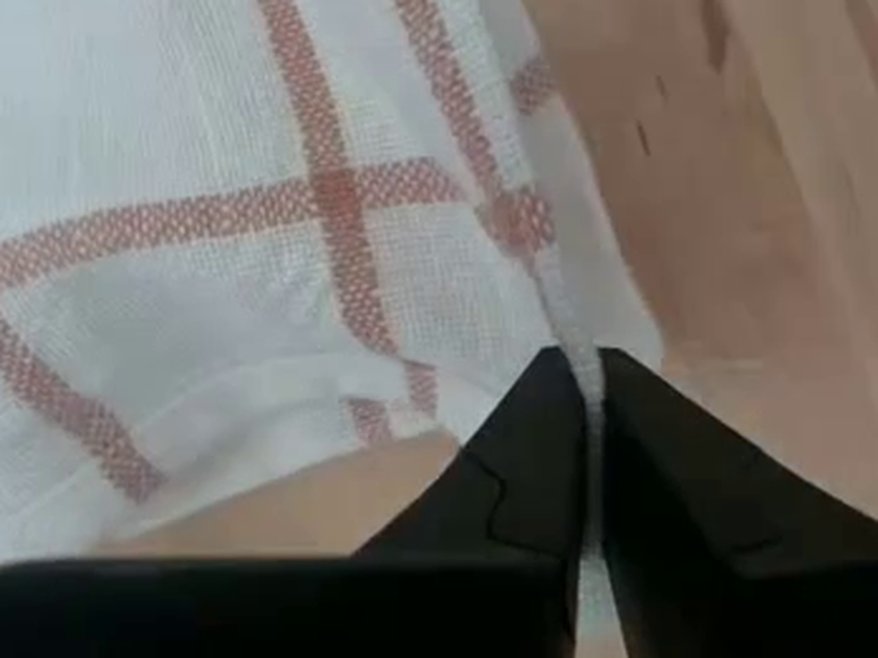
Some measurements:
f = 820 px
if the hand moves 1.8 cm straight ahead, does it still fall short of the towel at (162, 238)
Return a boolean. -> true
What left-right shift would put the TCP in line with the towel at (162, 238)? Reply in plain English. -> Seen from the wrist camera, the towel at (162, 238) is offset from the fingertips by 2.9 in to the left.
